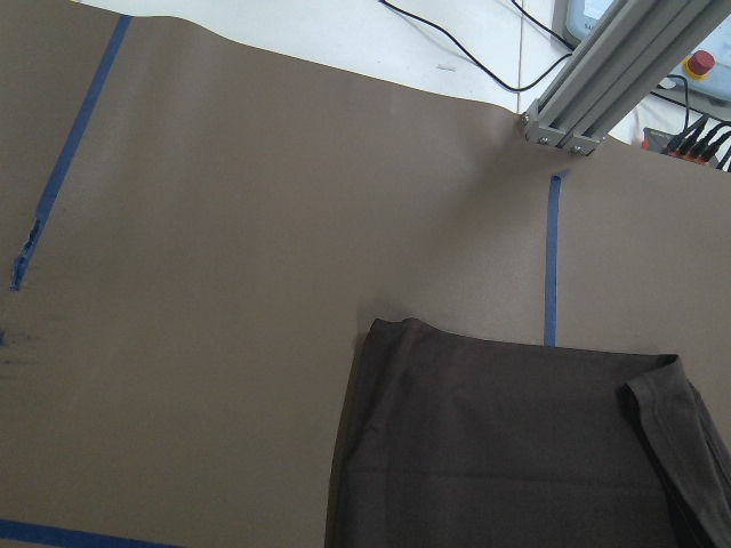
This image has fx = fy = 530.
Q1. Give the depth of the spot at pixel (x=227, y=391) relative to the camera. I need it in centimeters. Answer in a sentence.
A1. Measured from the camera, the spot at pixel (x=227, y=391) is 36.8 centimetres away.

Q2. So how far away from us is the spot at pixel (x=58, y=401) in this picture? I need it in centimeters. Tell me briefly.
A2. The depth of the spot at pixel (x=58, y=401) is 34.6 centimetres.

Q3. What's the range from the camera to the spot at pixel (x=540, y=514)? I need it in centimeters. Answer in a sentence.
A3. The image puts the spot at pixel (x=540, y=514) at a depth of 37.8 centimetres.

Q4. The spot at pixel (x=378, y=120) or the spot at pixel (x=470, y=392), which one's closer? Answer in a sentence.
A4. Of the spot at pixel (x=378, y=120) and the spot at pixel (x=470, y=392), the one nearer the lens is the spot at pixel (x=470, y=392).

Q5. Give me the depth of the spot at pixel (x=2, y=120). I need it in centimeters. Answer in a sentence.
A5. The depth at the spot at pixel (x=2, y=120) is 40.5 centimetres.

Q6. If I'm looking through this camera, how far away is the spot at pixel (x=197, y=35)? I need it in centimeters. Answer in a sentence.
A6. The distance from the camera to the spot at pixel (x=197, y=35) is 46.3 centimetres.

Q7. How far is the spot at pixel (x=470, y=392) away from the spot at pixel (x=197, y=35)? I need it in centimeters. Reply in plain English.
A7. Straight-line distance, the spot at pixel (x=470, y=392) to the spot at pixel (x=197, y=35): 37.8 centimetres.

